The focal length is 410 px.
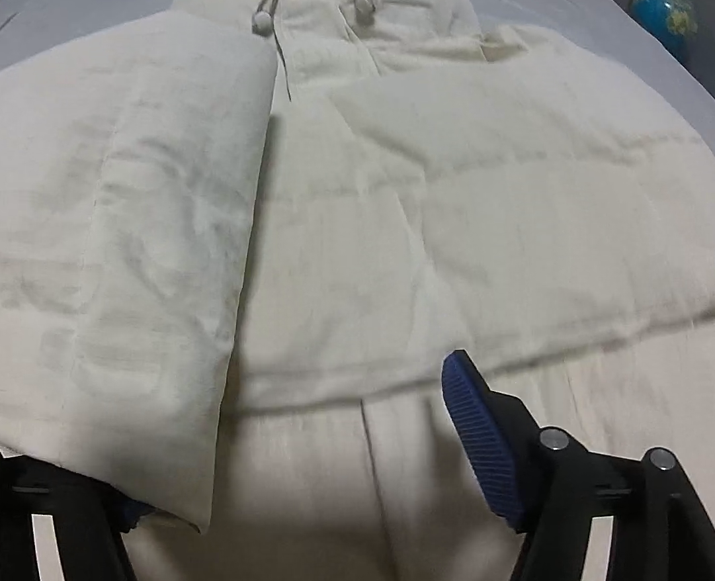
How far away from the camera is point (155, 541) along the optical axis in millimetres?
116

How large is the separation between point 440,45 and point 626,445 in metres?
0.284

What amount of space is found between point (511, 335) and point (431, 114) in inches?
5.36

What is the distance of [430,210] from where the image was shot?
0.195 metres

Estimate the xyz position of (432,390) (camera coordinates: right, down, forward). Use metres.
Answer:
(0.029, 0.039, 0.155)

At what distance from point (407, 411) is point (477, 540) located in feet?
0.189

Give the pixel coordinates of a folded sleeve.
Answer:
(74, 253)

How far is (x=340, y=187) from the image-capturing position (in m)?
0.203

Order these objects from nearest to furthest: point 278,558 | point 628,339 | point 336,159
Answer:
point 278,558 < point 628,339 < point 336,159

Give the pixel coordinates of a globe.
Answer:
(664, 14)

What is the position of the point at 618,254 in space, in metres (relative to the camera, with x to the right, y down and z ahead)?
(0.132, -0.015, 0.175)

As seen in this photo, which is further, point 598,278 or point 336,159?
point 336,159

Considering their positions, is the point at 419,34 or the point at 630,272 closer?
the point at 630,272

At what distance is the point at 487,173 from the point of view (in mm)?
199

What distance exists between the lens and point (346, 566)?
117 mm

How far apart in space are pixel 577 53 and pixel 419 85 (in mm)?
178

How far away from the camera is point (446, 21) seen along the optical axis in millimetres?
269

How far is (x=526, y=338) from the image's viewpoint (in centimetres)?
16.8

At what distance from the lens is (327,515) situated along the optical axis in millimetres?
128
